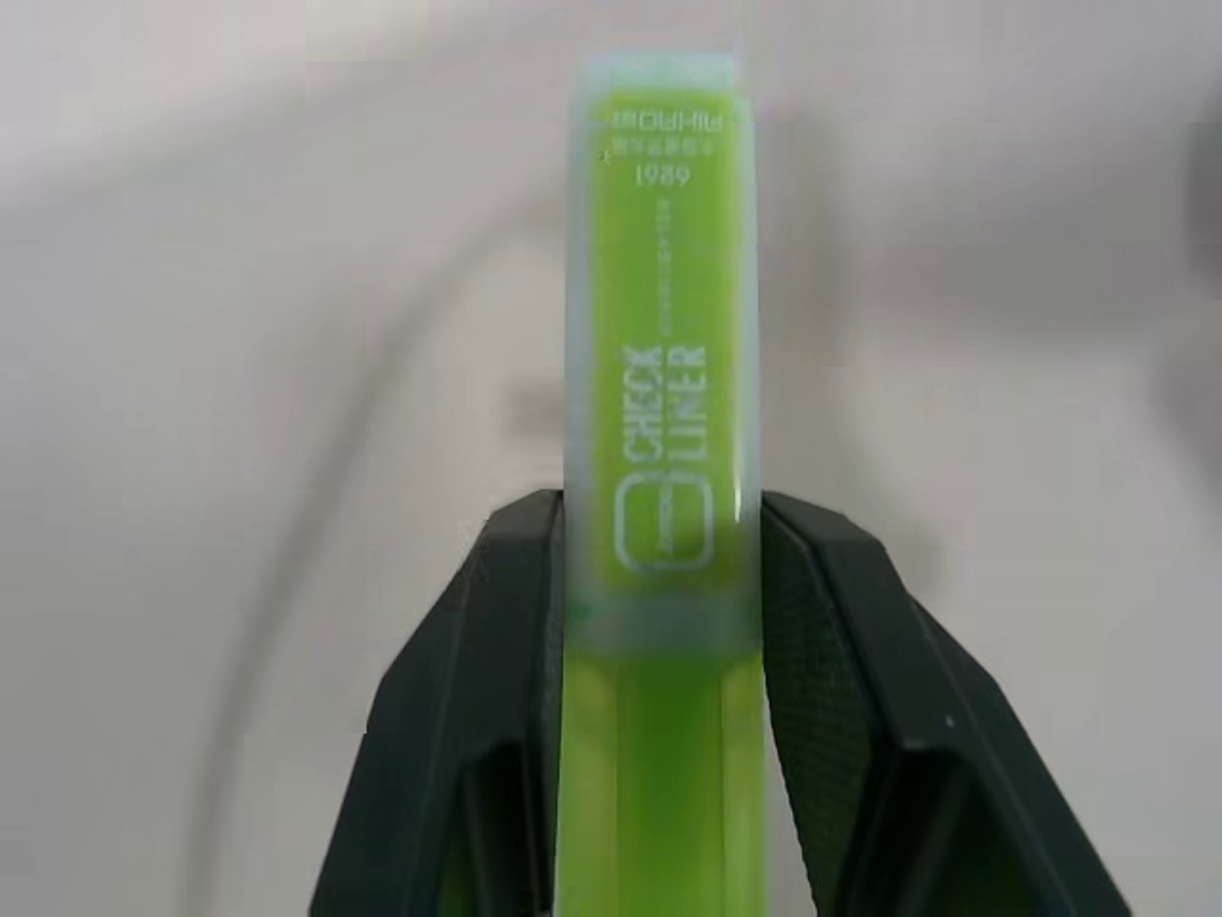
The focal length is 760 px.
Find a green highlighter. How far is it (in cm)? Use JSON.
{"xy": [663, 677], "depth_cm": 9.0}
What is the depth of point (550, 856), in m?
0.068
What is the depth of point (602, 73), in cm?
10.0
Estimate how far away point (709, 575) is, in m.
0.090
